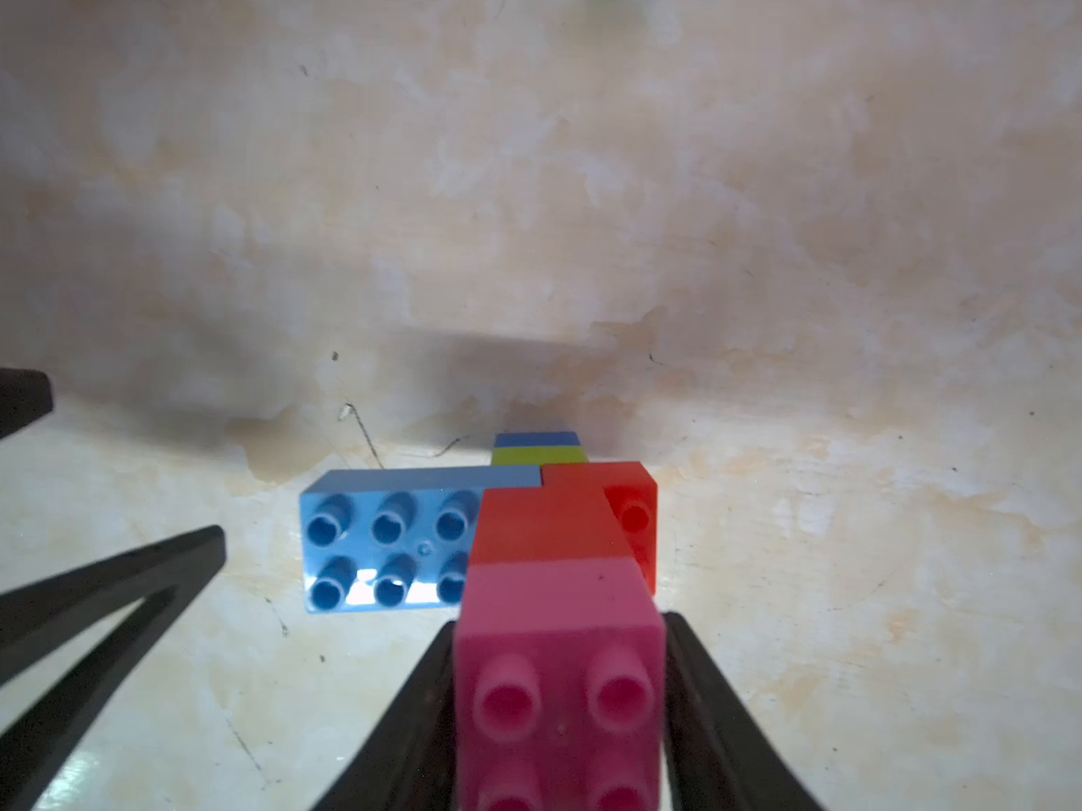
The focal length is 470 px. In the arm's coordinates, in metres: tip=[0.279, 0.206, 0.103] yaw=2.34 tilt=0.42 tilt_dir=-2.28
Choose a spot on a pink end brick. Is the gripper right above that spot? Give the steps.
Pink end brick: pixel (556, 701)
Where the gripper would land: (565, 645)
Gap right in the image ≈ -0.001 m
Gap up in the image ≈ 0.004 m
Image right, in the arm's axes = (cos(yaw), sin(yaw)) = (cos(2.34), sin(2.34)) = (-0.696, 0.718)
Image up, in the arm's axes = (-sin(yaw), cos(yaw)) = (-0.718, -0.696)
Move = gap right × image right + gap up × image up = -0.001 × (-0.696, 0.718) + 0.004 × (-0.718, -0.696) = (-0.002, -0.004) m
Goal = tip + move = (0.279, 0.206) + (-0.002, -0.004) = (0.277, 0.202) m
Distance to move = √((-0.002)² + (-0.004)²) = 0.004 m
Lined up (within 0.02 m)? 0.004 < 0.02, so yes
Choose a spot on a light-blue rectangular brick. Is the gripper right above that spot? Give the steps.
Light-blue rectangular brick: pixel (389, 550)
Where the gripper would land: (565, 645)
Gap right in the image ≈ -0.050 m
Gap up in the image ≈ 0.006 m
Image right, in the arm's axes = (cos(yaw), sin(yaw)) = (cos(2.34), sin(2.34)) = (-0.696, 0.718)
Image up, in the arm's axes = (-sin(yaw), cos(yaw)) = (-0.718, -0.696)
Move = gap right × image right + gap up × image up = -0.050 × (-0.696, 0.718) + 0.006 × (-0.718, -0.696) = (0.030, -0.040) m
Goal = tip + move = (0.279, 0.206) + (0.030, -0.040) = (0.309, 0.166) m
Distance to move = √(0.030² + (-0.040)²) = 0.050 m
Lined up (within 0.02 m)? 0.050 ≥ 0.02, so no
